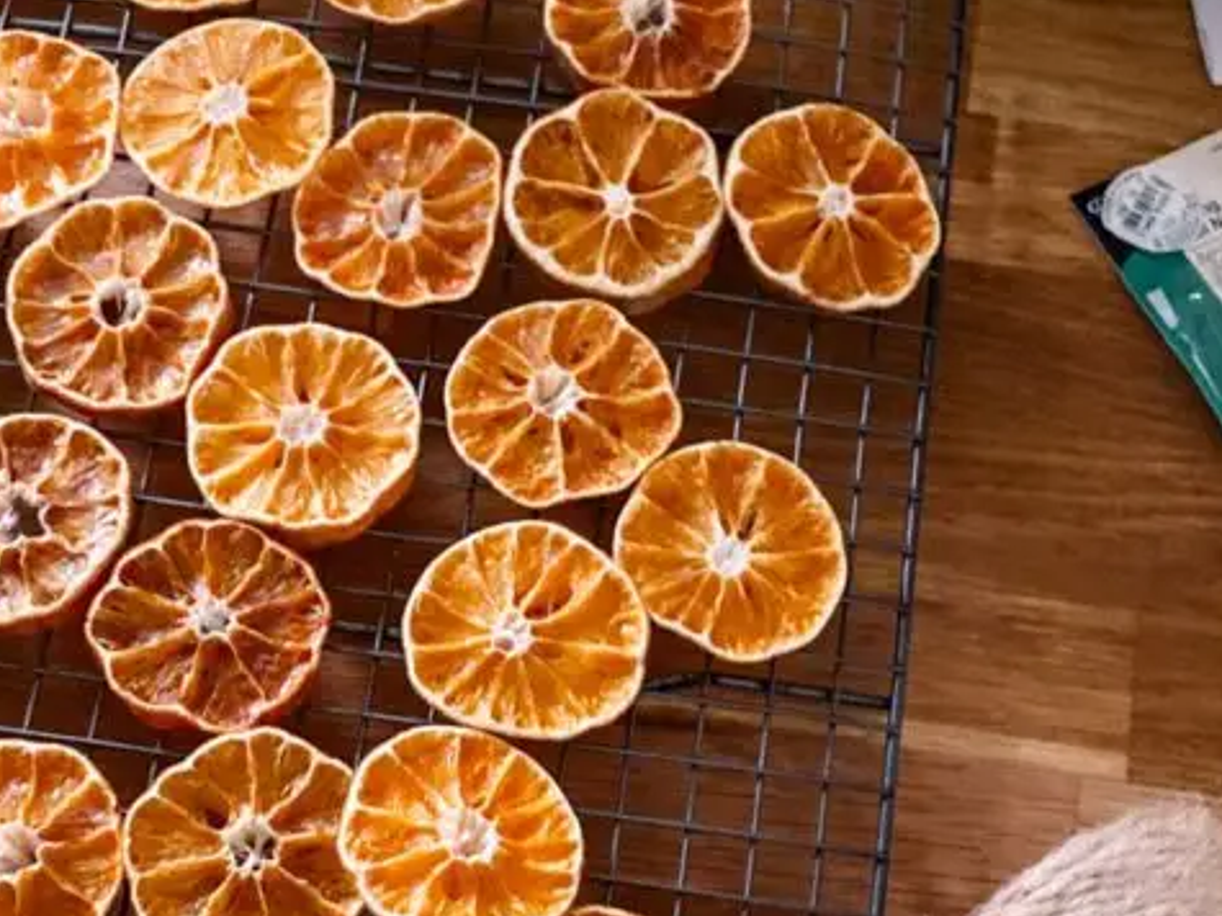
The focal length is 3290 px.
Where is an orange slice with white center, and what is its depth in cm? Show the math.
Pixel: (304, 430)
Edges: (191, 412), (418, 451)
Size in pixels = sqrt((418 - 191)**2 + (451 - 412)**2) = 230 px
Physical size ~ 4.9 cm
Distance = focal length * physical size / size in pixels = 3290 * 4.9 / 230 = 70.1 cm
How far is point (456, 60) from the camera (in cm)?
75.8
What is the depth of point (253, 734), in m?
0.682
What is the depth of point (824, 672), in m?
0.714
